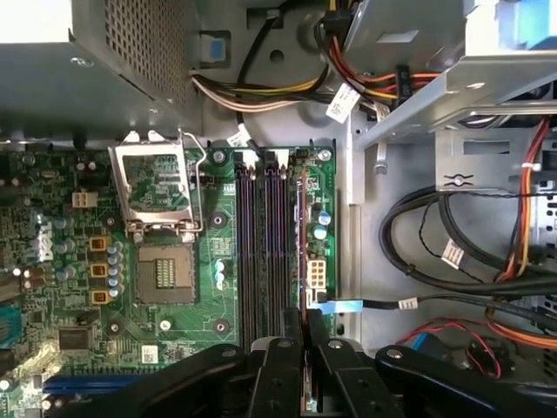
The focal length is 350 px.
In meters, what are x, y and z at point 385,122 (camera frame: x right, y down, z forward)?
(0.049, -0.041, 0.158)

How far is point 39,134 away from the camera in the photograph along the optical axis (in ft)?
0.738

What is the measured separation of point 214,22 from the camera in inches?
9.49

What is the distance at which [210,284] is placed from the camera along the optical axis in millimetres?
240

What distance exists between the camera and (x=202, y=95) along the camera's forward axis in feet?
0.793

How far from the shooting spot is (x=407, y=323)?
0.253 metres

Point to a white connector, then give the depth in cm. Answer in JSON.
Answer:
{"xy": [315, 272], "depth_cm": 22.8}

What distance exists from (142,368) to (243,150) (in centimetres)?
17.0

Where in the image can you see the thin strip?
(300, 252)

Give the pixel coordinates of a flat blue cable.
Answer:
(335, 306)

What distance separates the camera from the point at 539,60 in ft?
0.303

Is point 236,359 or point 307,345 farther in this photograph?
point 307,345

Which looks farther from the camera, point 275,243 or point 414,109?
point 275,243

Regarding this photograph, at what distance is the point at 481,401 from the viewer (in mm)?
81

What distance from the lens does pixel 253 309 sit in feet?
0.771

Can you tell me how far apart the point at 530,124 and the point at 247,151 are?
0.164m

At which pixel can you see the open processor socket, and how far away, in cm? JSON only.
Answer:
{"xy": [161, 273], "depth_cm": 23.8}

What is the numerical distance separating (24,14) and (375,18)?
13.4 centimetres

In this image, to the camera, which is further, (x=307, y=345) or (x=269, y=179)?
(x=269, y=179)

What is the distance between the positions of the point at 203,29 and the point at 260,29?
0.134 ft

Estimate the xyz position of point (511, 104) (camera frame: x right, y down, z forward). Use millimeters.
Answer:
(96, -45, 141)
